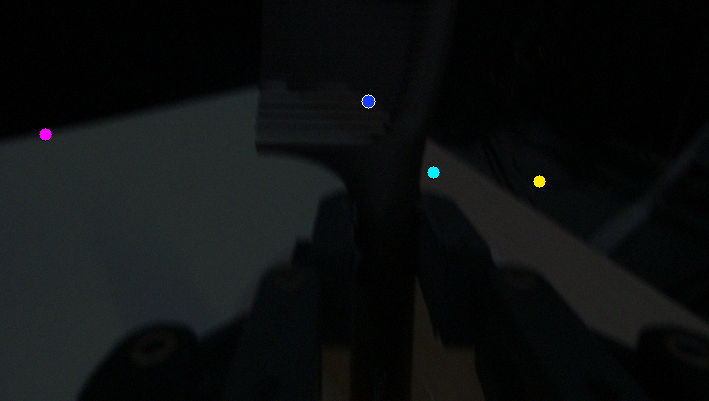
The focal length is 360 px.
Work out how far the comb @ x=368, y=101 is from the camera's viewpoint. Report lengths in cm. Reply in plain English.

Judging by eye, the comb @ x=368, y=101 is 9.7 centimetres from the camera.

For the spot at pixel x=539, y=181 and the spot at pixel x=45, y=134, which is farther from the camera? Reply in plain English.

Given the spot at pixel x=539, y=181 and the spot at pixel x=45, y=134, the farther one from the lens is the spot at pixel x=539, y=181.

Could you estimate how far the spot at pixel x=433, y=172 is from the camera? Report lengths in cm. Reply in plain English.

The camera sees the spot at pixel x=433, y=172 at a depth of 37.8 centimetres.

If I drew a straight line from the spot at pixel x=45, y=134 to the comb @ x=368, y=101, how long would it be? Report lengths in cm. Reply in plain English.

The comb @ x=368, y=101 lies at a distance from the spot at pixel x=45, y=134 of about 36.8 centimetres.

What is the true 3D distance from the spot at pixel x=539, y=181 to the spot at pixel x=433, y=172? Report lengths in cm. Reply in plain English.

The spot at pixel x=433, y=172 lies at a distance from the spot at pixel x=539, y=181 of about 128.9 centimetres.

